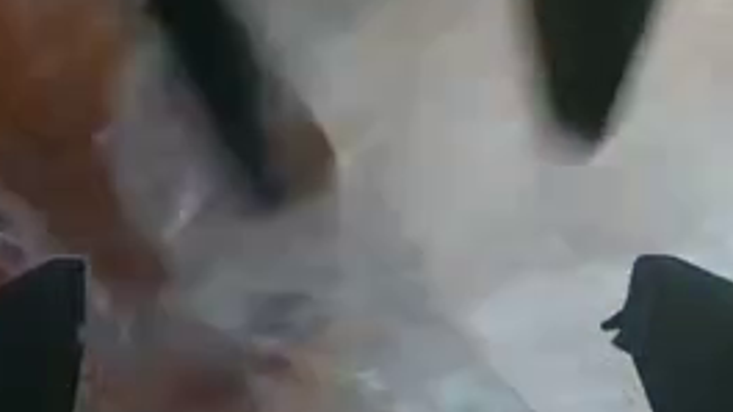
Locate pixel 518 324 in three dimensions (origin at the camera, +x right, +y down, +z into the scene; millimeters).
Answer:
(35, 27, 217)

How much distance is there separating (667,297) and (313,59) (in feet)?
0.583

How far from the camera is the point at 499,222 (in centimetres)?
23.5

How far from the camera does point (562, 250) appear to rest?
0.231 metres

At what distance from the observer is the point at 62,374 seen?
95 millimetres

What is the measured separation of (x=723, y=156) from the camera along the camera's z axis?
0.254m

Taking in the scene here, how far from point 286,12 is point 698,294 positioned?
0.200m

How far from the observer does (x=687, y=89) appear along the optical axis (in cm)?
26.8

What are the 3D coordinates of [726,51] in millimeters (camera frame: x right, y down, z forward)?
(107, -47, 279)

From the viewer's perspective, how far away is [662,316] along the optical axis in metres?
0.104

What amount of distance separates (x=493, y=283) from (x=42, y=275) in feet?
0.474

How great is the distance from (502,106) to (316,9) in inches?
2.59

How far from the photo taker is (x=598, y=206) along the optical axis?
0.789 ft

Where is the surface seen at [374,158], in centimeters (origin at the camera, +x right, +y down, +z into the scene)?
(0.2, -1.3, 24.3)

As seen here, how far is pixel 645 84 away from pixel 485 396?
11.5 cm

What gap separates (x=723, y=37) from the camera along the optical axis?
11.14 inches

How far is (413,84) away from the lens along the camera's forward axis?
0.857 feet
